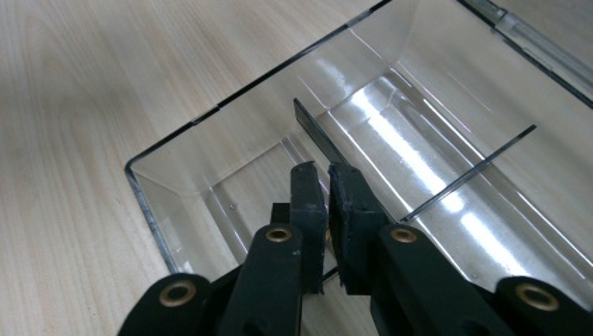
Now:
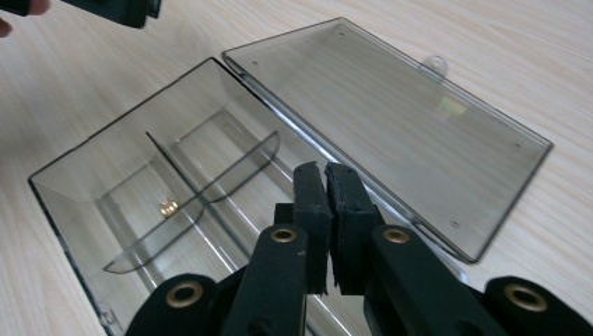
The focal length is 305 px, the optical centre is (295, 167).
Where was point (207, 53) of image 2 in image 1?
out of view
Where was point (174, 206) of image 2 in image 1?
hidden
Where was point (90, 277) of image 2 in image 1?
out of view
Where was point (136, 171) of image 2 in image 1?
[258, 154]
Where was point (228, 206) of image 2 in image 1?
hidden
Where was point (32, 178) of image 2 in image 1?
[131, 166]
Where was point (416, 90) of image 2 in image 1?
out of view
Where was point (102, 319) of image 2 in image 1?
out of view
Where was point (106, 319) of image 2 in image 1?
out of view
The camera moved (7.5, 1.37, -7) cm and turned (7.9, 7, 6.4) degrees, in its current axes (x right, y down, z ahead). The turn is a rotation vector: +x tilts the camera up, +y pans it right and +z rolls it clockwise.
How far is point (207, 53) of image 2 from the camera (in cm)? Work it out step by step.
Same point in image 1: out of view, so can't triangulate
Depth by eye ~ 25.7 cm
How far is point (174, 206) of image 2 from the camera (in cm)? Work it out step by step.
Same point in image 1: hidden, so can't triangulate
Depth by eye ~ 19.2 cm
